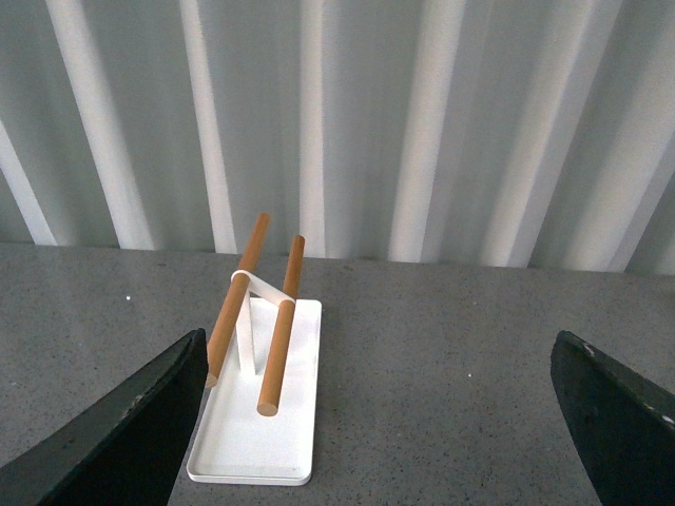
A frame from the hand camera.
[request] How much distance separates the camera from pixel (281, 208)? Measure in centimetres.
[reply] 68.7 centimetres
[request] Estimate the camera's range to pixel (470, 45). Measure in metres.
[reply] 0.515 metres
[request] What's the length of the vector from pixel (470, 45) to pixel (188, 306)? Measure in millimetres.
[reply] 492 millimetres
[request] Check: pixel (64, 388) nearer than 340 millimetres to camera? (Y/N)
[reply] N
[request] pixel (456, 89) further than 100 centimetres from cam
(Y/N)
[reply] N
